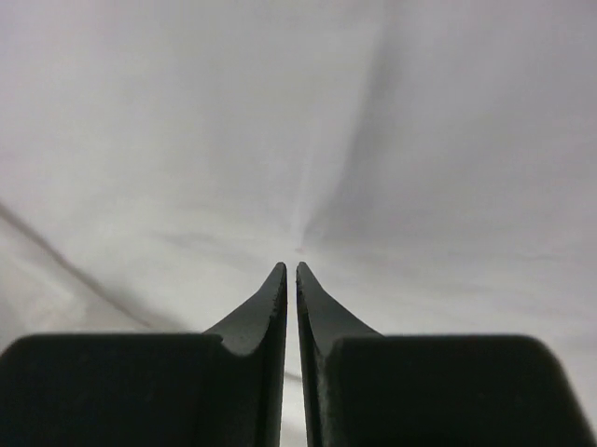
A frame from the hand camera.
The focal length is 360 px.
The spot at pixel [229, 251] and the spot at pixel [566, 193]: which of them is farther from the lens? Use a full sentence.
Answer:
In this photo, of the spot at pixel [229, 251] and the spot at pixel [566, 193], the more distant one is the spot at pixel [229, 251].
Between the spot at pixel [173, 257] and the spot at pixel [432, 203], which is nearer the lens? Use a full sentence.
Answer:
Comparing the spot at pixel [432, 203] with the spot at pixel [173, 257], the nearer to the camera is the spot at pixel [432, 203].
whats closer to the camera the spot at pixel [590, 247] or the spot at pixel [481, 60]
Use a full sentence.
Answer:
Between the spot at pixel [590, 247] and the spot at pixel [481, 60], the lens is nearest to the spot at pixel [481, 60].
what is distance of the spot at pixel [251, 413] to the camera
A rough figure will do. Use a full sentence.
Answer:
Along the camera's viewing axis, the spot at pixel [251, 413] is 6 centimeters out.
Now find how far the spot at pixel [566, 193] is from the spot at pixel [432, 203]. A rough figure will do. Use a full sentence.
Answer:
The actual distance between the spot at pixel [432, 203] and the spot at pixel [566, 193] is close to 5 centimeters.
